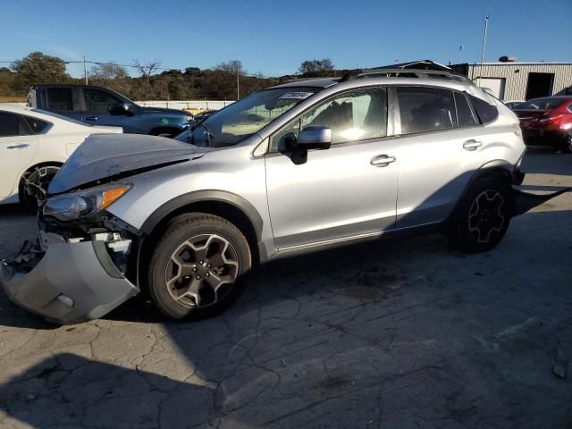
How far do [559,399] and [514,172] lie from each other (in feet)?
8.73

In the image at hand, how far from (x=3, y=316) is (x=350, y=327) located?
2624 mm

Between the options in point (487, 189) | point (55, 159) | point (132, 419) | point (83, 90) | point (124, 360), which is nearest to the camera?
point (132, 419)

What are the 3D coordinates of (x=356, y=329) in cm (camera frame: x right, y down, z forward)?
(50, 82, 313)

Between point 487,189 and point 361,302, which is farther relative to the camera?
point 487,189

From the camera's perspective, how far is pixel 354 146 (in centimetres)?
358

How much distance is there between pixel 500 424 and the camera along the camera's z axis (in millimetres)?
2223

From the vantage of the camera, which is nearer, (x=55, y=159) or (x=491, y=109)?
(x=491, y=109)

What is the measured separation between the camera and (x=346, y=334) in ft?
10.0

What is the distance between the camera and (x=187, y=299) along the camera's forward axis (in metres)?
3.17

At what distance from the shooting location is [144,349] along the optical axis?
2.90 m

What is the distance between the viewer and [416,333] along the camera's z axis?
3057mm

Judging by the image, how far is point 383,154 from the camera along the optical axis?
12.0 ft

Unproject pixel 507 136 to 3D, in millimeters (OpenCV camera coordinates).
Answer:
(2227, -787, 4387)

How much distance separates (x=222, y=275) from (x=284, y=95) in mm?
1713

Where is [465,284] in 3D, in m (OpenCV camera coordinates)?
(1.59, 0.62, 3.86)

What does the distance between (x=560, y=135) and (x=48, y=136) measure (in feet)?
39.1

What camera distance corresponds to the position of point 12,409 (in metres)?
2.32

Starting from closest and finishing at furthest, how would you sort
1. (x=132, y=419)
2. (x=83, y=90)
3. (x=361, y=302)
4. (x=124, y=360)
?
(x=132, y=419) < (x=124, y=360) < (x=361, y=302) < (x=83, y=90)

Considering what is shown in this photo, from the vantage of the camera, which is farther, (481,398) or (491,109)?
(491,109)

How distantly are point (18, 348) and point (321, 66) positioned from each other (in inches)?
2718

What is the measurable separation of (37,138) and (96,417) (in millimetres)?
4806

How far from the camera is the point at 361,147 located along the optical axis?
3607 millimetres
